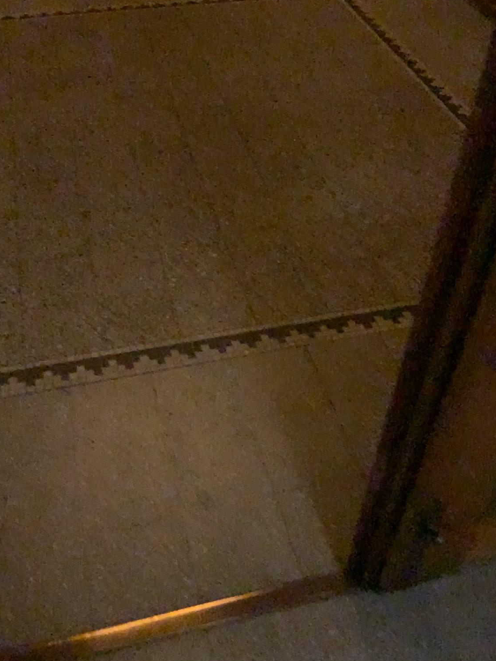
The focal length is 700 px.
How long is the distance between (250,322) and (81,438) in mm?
539

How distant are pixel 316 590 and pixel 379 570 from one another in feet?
0.40

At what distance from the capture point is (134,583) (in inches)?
52.3

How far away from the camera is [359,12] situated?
11.2ft

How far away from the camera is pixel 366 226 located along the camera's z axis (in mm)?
2173

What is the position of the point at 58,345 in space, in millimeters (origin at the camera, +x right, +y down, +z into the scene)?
(-481, 39, 1774)

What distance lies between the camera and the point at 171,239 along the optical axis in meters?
2.10

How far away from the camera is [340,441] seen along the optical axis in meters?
1.59

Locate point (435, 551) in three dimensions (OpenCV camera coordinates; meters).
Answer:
(0.35, 0.41, 1.32)

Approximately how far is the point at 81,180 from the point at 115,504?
4.09ft

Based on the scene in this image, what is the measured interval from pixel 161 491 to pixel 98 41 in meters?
2.35

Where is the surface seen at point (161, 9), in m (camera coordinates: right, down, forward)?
(-0.42, -1.56, 3.40)

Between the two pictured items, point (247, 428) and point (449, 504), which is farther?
point (247, 428)

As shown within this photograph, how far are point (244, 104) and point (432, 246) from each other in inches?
81.5

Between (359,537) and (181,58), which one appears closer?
(359,537)

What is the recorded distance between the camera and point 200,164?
2.41 meters

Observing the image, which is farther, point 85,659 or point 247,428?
point 247,428

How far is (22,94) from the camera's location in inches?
108

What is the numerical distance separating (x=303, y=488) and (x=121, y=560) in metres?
0.40

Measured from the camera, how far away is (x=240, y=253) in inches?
81.2

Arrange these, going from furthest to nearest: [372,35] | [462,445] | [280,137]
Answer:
1. [372,35]
2. [280,137]
3. [462,445]

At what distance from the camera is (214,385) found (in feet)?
5.55

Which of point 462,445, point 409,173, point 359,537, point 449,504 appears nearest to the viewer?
point 462,445
